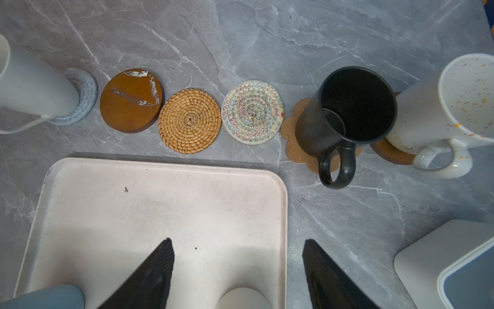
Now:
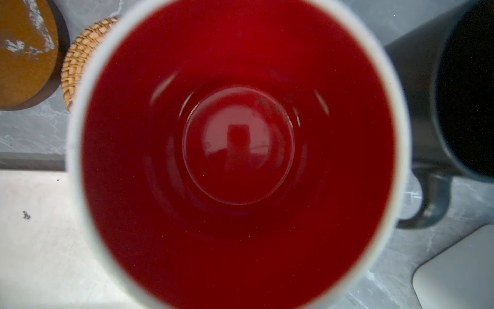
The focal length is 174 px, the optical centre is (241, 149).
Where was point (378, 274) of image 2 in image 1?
[361, 256]
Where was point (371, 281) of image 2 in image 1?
[355, 262]
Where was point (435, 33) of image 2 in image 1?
[321, 85]
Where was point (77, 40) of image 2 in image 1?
[169, 99]
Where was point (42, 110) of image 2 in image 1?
[145, 133]
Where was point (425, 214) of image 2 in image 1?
[344, 172]
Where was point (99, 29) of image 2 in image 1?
[180, 94]
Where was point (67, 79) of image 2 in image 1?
[161, 117]
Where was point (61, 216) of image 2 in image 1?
[143, 191]
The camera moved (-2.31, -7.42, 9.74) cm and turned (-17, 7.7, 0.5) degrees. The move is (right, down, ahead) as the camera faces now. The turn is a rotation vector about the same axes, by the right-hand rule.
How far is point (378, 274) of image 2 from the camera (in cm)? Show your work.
In image 1: (361, 256)
Lens distortion: small, but non-square pixels can throw off triangulation
Depth ≈ 19.8 cm
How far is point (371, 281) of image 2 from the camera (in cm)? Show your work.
In image 1: (355, 262)
Lens distortion: small, but non-square pixels can throw off triangulation
Depth ≈ 19.8 cm
